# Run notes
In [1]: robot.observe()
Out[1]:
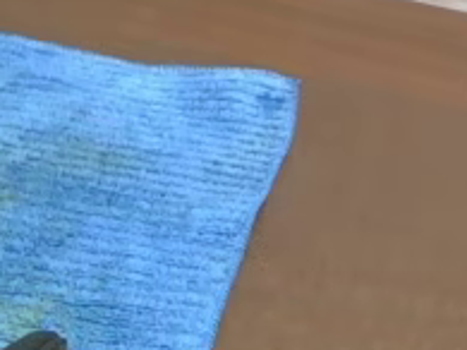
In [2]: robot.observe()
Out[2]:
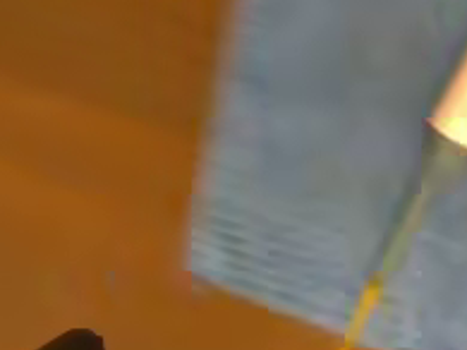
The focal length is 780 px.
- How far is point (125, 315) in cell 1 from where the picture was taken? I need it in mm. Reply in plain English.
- Approximately 320 mm.
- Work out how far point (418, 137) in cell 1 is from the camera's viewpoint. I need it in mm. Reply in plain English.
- It's about 437 mm away.
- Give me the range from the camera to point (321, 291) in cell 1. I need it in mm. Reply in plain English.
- I'd estimate 340 mm.
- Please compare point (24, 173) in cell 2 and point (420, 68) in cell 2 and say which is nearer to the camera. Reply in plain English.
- The closer one is point (420, 68) in cell 2.
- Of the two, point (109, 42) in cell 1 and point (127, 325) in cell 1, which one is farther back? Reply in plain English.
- Point (109, 42) in cell 1 is further away.
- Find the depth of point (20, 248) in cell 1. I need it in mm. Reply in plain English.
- Depth: 347 mm.
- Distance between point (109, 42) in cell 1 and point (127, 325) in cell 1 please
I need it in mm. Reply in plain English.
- About 223 mm.
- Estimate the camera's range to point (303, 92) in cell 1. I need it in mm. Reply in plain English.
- Roughly 467 mm.
